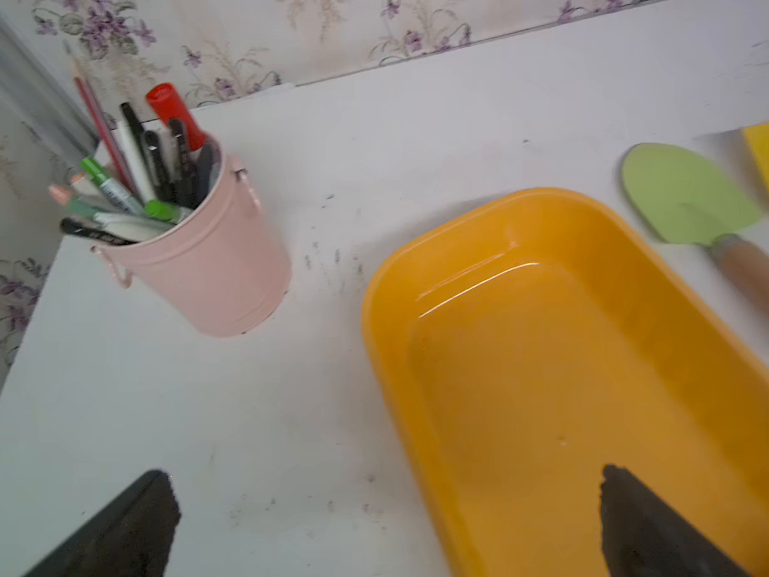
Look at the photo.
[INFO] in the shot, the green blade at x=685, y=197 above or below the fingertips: Above
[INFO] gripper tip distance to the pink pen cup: 216 millimetres
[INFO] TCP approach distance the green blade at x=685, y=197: 238 millimetres
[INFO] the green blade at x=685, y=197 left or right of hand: Right
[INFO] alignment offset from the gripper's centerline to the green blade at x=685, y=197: Right: 218 millimetres, then down: 22 millimetres
